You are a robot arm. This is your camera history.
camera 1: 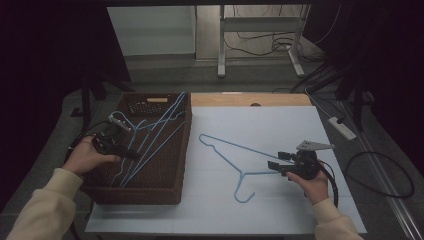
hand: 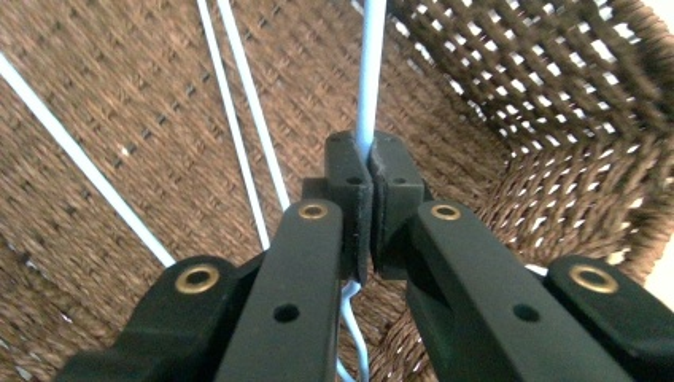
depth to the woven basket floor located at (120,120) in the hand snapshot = 19.0 centimetres
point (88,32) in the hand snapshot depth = 18.8 centimetres
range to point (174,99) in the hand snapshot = 19.8 centimetres
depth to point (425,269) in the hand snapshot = 8.2 centimetres
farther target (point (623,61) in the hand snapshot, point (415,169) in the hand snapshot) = point (623,61) in the hand snapshot
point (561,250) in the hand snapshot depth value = 15.8 centimetres
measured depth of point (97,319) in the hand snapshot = 18.2 centimetres
